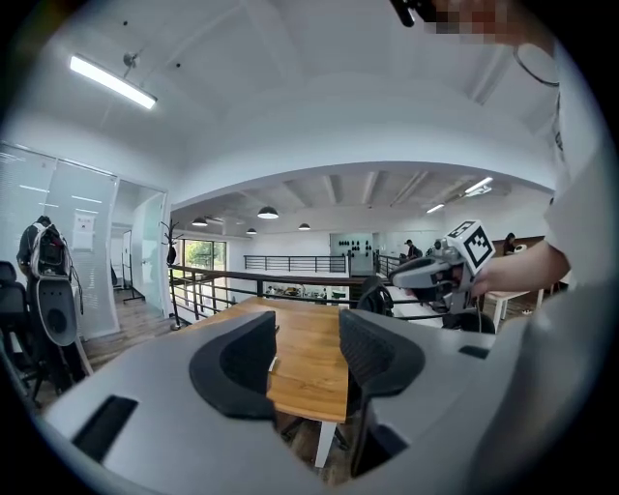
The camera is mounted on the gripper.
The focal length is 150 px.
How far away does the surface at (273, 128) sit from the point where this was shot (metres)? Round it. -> It's roughly 1.60 m from the lens.
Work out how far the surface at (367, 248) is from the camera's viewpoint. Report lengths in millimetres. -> It's about 6747 mm away.
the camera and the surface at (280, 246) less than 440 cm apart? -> no
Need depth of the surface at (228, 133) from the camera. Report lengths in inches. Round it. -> 71 in from the camera.
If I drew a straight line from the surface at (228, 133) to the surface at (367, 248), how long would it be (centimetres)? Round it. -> ~673 cm
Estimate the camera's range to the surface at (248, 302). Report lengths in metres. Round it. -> About 1.30 m from the camera.
